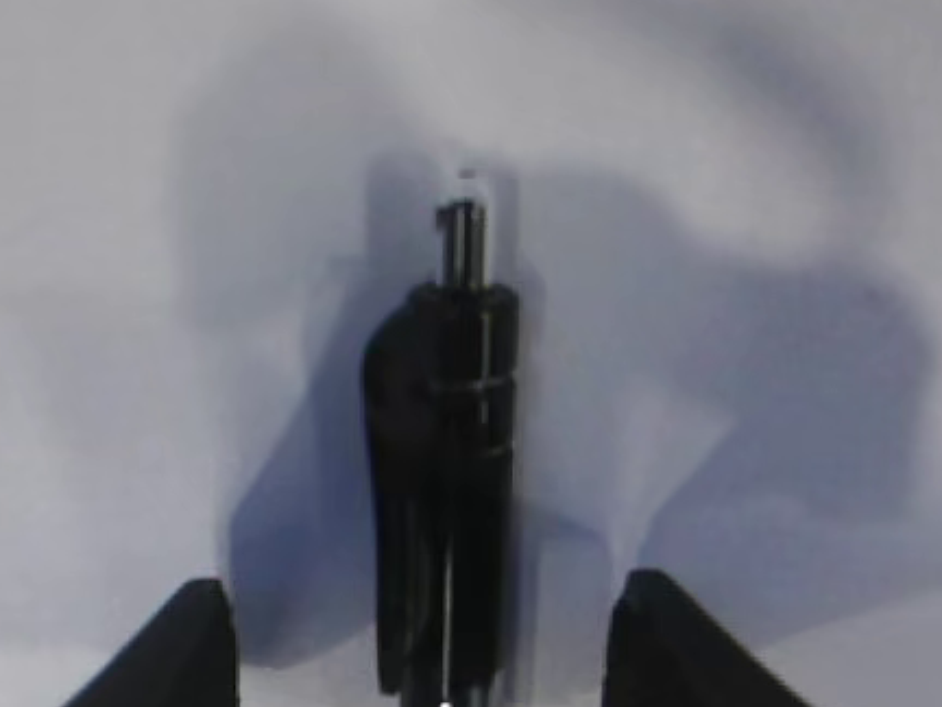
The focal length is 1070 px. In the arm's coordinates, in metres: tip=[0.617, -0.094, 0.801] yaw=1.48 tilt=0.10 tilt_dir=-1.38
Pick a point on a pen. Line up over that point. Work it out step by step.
Pen: at (450, 557)
Going straight down, the gripper lands at: (411, 606)
Gap right in the image ≈ 0.005 m
Gap up in the image ≈ 0.011 m
Image right, in the arm's axes = (cos(yaw), sin(yaw)) = (cos(1.48), sin(1.48)) = (0.091, 0.996)
Image up, in the arm's axes = (-sin(yaw), cos(yaw)) = (-0.996, 0.091)
Move = gap right × image right + gap up × image up = 0.005 × (0.091, 0.996) + 0.011 × (-0.996, 0.091) = (-0.011, 0.006) m
Target = tip + move = (0.617, -0.094) + (-0.011, 0.006) = (0.606, -0.088) m
Length of the move = √((-0.011)² + 0.006²) = 0.013 m
Lined up before the move (within 0.02 m)? 0.013 < 0.02, so yes
